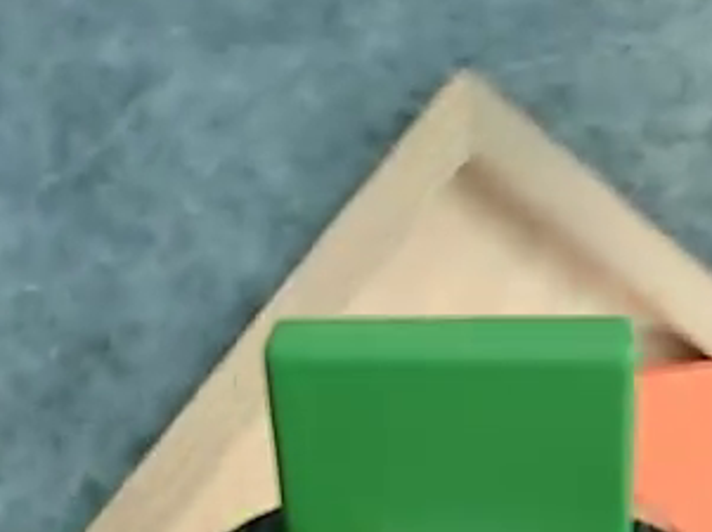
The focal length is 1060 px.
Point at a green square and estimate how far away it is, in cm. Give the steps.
Position in the image: (452, 452)
Endpoints: (280, 482), (630, 482)
Span in pixels = 630 - 280 = 350 px
Real span: about 3.5 cm
Depth = focal length * real span / span in pixels = 1060 * 3.5 / 350 = 10.6 cm
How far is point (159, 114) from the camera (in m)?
0.172
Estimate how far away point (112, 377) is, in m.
0.172
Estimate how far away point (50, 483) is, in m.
0.172
